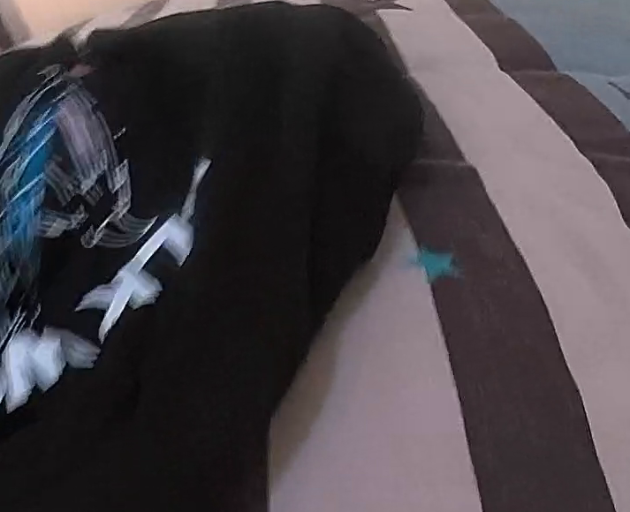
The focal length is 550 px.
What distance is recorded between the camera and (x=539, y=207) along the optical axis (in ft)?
0.644

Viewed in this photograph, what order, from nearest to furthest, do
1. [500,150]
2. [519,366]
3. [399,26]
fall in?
[519,366], [500,150], [399,26]

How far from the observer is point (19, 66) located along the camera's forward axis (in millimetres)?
234

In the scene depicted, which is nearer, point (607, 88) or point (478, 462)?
point (478, 462)

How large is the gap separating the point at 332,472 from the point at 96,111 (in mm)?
175

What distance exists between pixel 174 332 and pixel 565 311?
0.119 metres

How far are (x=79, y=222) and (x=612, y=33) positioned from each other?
37.9 centimetres

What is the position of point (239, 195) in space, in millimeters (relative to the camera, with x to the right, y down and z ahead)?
(-24, -20, 179)

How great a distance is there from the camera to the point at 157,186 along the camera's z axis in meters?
0.200

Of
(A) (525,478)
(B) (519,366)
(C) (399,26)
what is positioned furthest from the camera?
(C) (399,26)

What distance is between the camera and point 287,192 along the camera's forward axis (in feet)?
0.598

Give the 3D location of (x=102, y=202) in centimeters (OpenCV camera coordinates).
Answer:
(-8.0, -2.3, 19.8)

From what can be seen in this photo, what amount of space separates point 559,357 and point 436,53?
215mm

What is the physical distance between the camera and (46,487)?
4.78 inches

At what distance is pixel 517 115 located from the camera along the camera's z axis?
0.246 meters

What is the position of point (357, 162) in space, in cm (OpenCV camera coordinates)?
(1.6, -3.5, 20.2)

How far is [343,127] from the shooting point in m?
0.211

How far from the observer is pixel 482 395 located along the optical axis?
0.459ft

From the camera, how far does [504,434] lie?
0.131m

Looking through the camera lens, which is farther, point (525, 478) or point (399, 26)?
point (399, 26)

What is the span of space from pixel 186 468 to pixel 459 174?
0.497 feet

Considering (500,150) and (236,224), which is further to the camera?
(500,150)

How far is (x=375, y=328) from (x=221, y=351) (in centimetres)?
4.6
